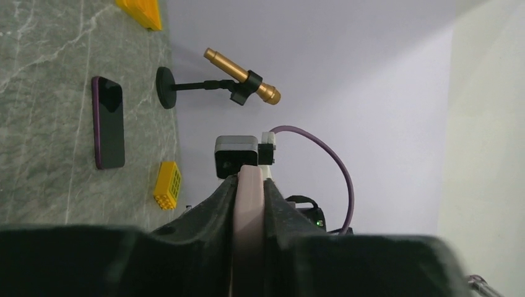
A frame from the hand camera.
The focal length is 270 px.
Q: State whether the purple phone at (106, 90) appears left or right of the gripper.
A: left
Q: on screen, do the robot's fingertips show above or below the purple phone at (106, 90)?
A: below
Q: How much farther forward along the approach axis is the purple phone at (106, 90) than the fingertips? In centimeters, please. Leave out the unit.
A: 26.2
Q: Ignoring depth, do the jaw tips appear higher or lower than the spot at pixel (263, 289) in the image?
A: higher
